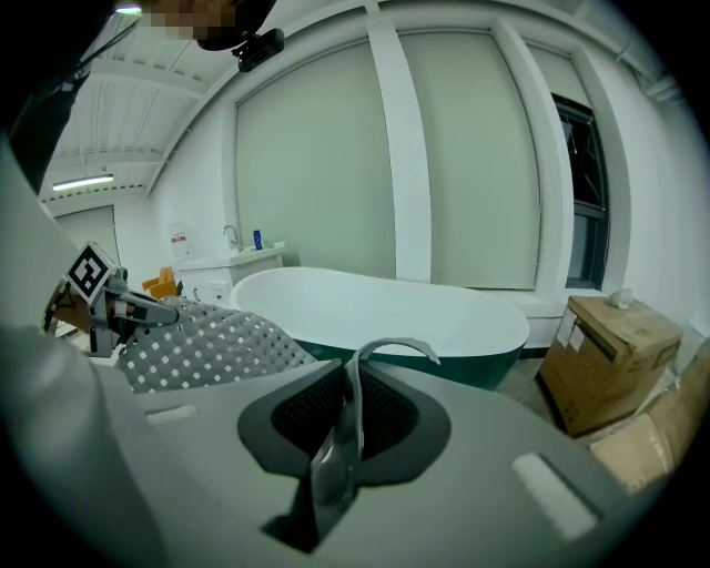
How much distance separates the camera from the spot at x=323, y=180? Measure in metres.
about 1.04 metres
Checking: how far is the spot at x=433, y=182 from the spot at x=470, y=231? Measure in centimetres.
about 35 centimetres
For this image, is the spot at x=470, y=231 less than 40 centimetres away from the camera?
no
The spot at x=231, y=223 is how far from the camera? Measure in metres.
about 1.29 metres
